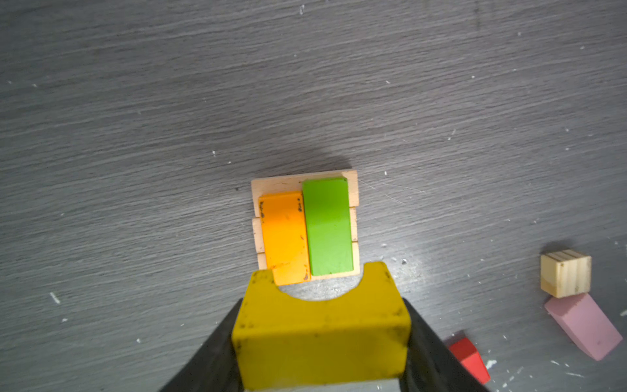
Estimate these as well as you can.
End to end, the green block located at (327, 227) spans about 5.9cm.
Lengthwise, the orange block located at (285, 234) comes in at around 5.7cm.
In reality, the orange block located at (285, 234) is 2.8cm wide.
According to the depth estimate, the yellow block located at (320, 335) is 6.7cm from the camera.
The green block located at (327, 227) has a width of 2.9cm.
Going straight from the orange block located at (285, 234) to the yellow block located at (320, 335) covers 7.9cm.
